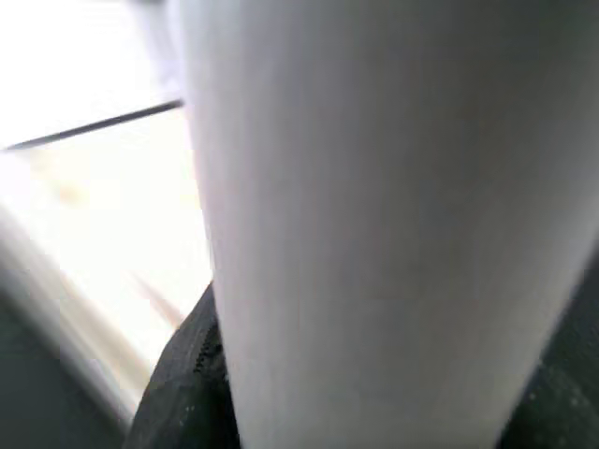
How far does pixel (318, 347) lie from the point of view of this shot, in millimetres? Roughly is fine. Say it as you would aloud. Fifty-four millimetres.
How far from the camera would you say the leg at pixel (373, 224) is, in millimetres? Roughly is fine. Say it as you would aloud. Forty-five millimetres.
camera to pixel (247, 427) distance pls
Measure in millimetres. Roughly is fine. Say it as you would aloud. Sixty-one millimetres.
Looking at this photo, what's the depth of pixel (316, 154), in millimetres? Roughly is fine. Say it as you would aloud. Forty-three millimetres.
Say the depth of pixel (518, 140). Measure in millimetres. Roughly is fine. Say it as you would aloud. Forty-two millimetres.
